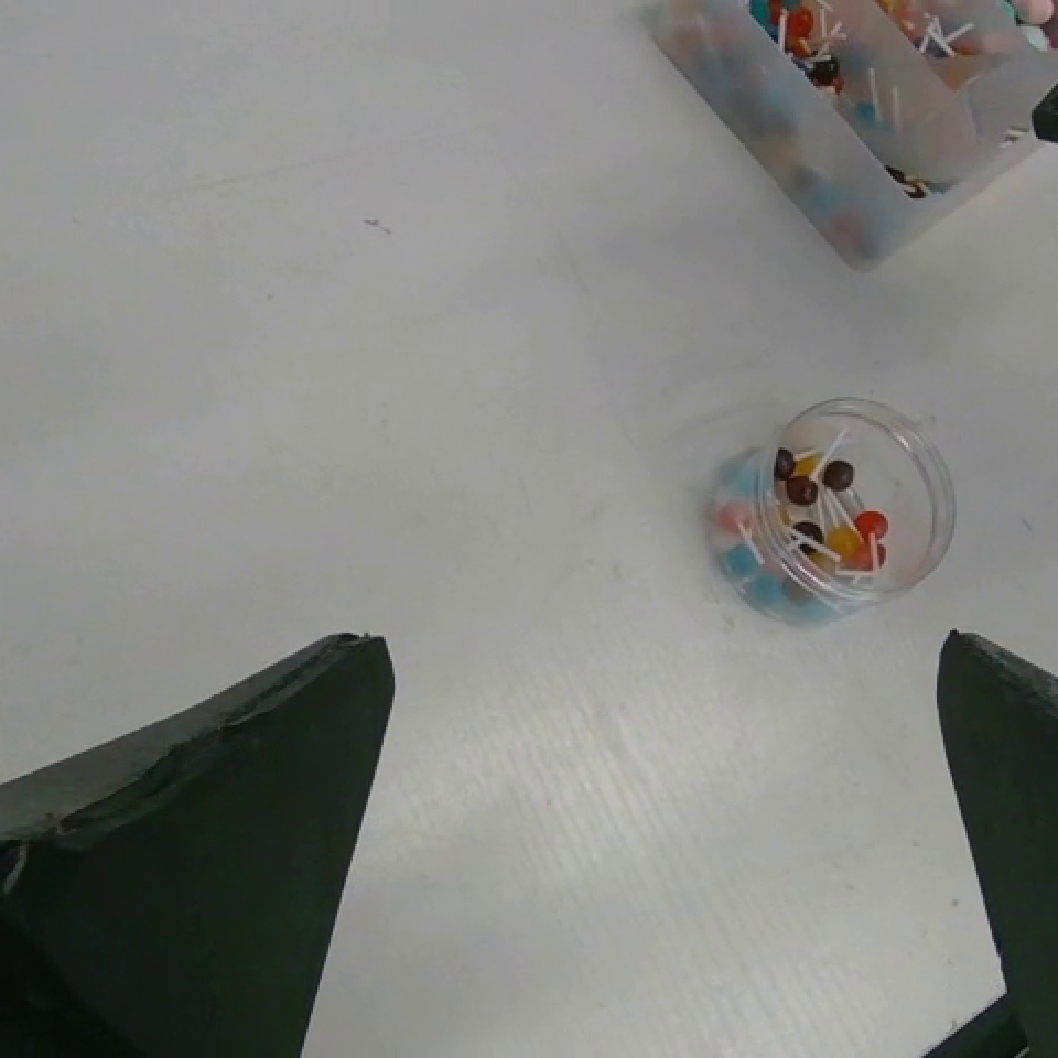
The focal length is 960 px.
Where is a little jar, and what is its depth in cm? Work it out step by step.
Position in the image: (832, 501)
Edge pixels: (778, 437), (891, 598)
Apparent size = √((891 - 778)² + (598 - 437)²) = 197 px
True size ≈ 8.8 cm
Distance from the camera = focal length · true size / apparent size = 960 · 8.8 / 197 = 42.9 cm
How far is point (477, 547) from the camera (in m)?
0.386
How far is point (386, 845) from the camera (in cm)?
34.3
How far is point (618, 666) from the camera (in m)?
0.389
